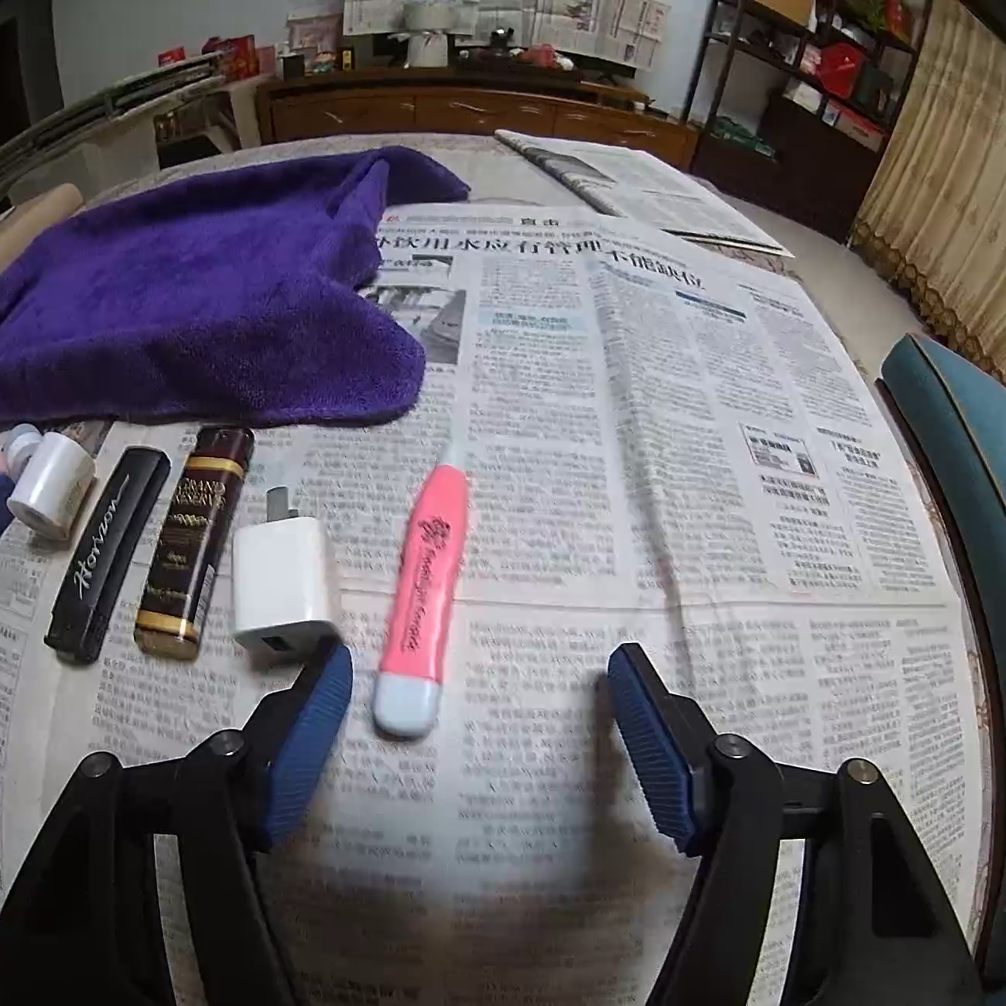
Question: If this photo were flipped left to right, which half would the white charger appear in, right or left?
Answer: right

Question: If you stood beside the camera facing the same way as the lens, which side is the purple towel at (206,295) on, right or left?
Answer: left

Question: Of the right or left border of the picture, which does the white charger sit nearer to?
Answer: left

